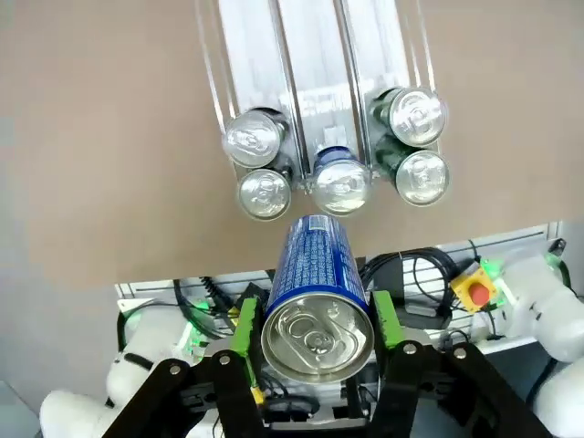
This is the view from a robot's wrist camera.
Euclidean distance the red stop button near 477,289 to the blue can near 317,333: 53 cm
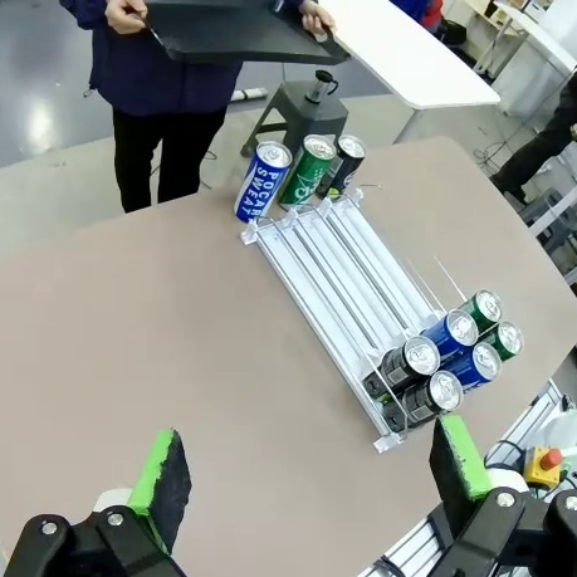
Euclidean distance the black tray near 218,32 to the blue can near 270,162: 32 cm
